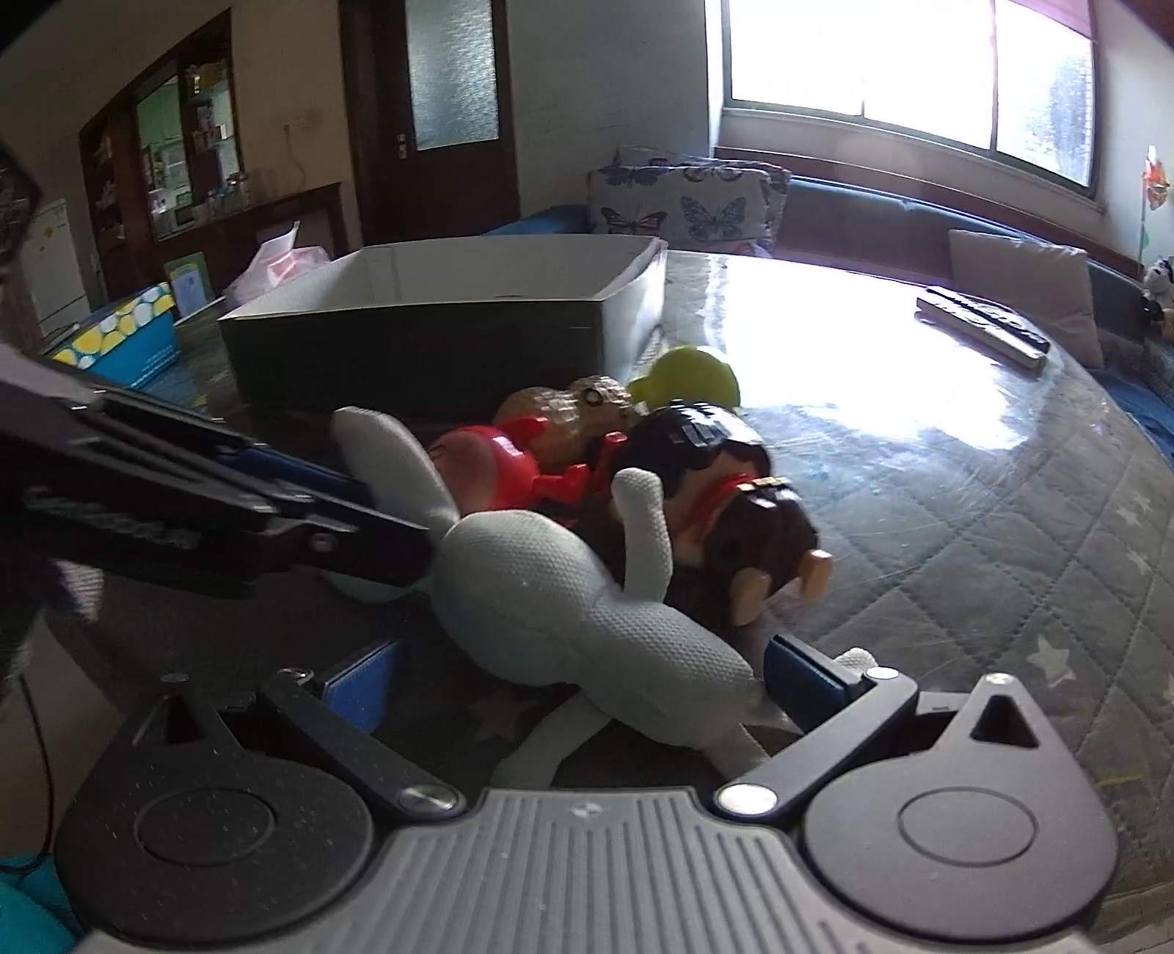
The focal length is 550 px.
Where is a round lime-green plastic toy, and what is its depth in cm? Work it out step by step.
Location: (690, 372)
Endpoints: (638, 377), (736, 378)
Apparent span = √((736 − 638)² + (378 − 377)²) = 98 px
True span ≈ 4.7 cm
Distance = focal length × true span / apparent span = 550 × 4.7 / 98 = 26.4 cm
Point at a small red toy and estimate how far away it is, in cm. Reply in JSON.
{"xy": [486, 465], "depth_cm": 18.9}
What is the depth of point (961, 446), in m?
0.269
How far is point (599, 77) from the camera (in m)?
1.588
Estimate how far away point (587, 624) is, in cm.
14.2
